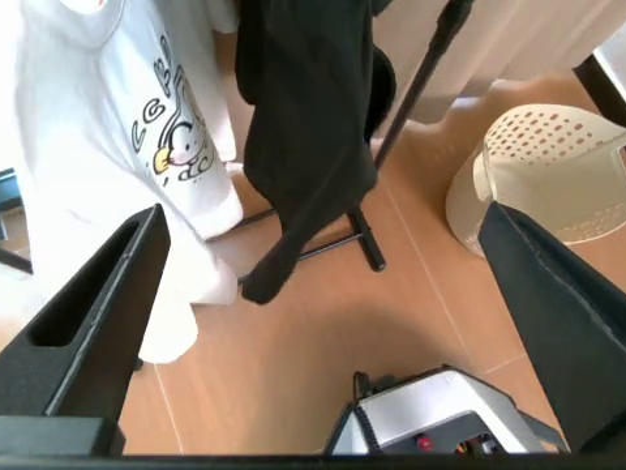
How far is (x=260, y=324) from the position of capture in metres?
1.196

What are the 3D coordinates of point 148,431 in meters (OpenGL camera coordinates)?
(-0.434, -0.518, -1.092)

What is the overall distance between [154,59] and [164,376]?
953 mm

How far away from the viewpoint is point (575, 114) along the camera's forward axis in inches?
43.60

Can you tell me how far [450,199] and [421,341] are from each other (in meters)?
0.420

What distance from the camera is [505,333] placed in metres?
1.225

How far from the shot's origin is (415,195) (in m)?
1.343

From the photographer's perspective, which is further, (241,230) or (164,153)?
(241,230)

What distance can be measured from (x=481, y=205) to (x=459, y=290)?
0.989ft

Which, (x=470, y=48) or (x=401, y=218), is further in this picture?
(x=401, y=218)

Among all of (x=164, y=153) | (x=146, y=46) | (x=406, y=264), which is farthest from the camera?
(x=406, y=264)

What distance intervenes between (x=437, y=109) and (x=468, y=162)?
1.051ft

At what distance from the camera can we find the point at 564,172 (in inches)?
48.96

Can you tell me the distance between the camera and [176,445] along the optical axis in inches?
42.70

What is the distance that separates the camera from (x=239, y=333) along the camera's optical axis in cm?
118.5

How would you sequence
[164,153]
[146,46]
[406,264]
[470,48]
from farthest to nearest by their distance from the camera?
1. [406,264]
2. [470,48]
3. [164,153]
4. [146,46]

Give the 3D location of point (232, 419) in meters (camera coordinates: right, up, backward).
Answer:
(-0.212, -0.490, -1.112)

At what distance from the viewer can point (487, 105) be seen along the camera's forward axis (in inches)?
57.99

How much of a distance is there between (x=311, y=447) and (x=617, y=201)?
3.260 ft

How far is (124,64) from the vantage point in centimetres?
35.6

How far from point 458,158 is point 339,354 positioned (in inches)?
28.96

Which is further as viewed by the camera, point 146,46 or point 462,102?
point 462,102

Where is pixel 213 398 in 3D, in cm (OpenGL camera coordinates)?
(-26.7, -44.1, -112.7)
